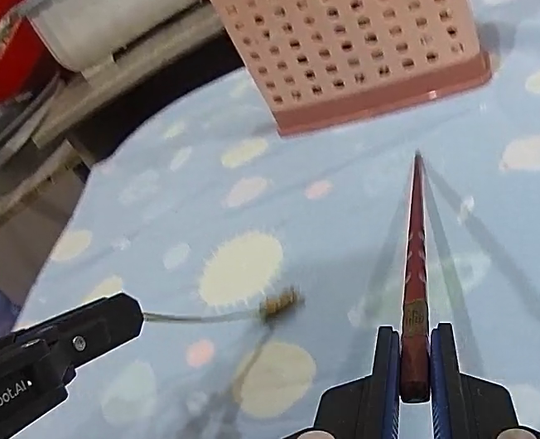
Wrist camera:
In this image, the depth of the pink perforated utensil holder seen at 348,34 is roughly 0.354 meters.
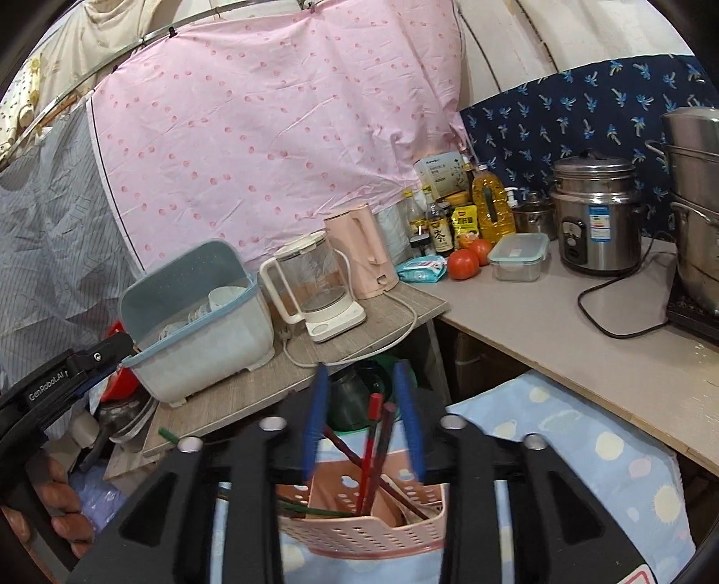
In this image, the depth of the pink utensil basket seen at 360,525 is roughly 0.173 meters.
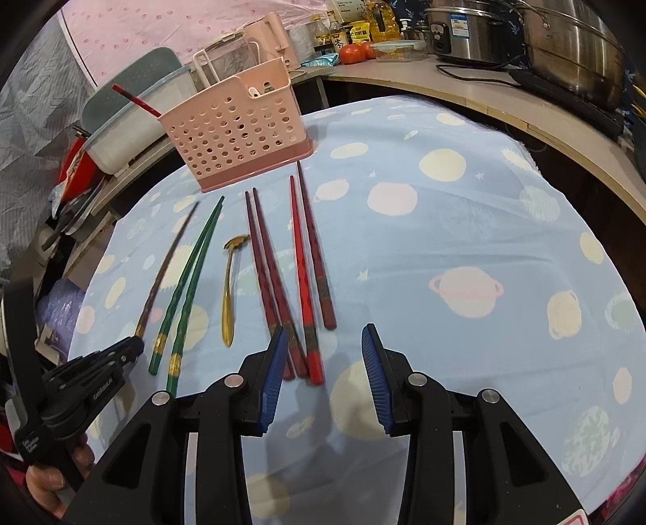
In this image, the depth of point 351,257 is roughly 0.192 meters.
